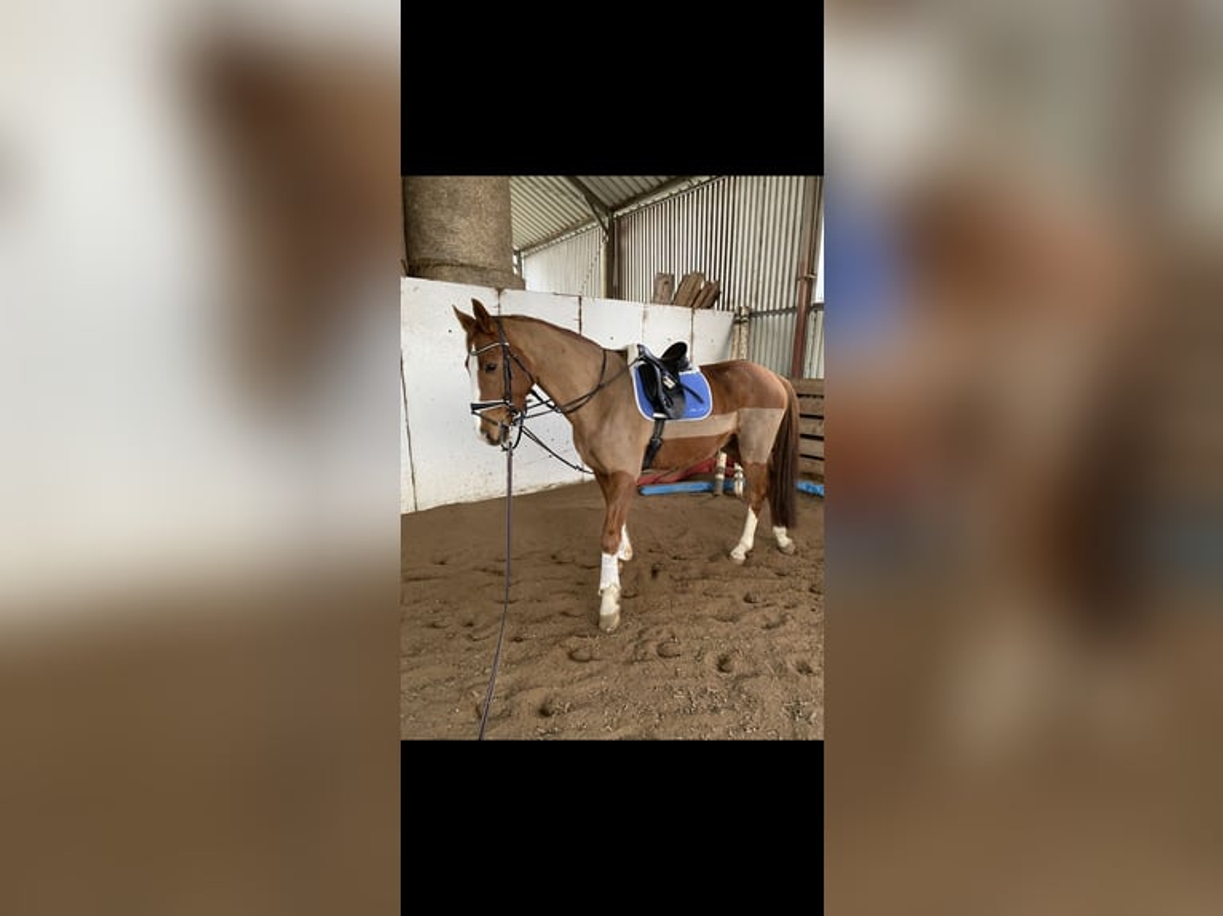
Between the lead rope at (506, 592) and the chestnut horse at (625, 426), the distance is 3.4 ft.
